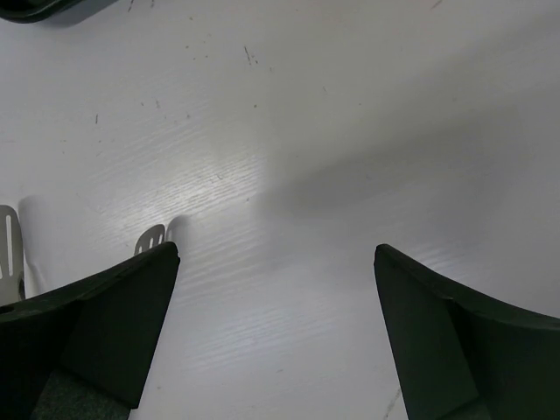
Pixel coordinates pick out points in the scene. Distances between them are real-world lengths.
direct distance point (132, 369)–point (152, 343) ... 1.5 cm
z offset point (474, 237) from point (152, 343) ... 10.3 cm
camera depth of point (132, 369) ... 10.9 cm
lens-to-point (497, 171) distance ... 21.9 cm
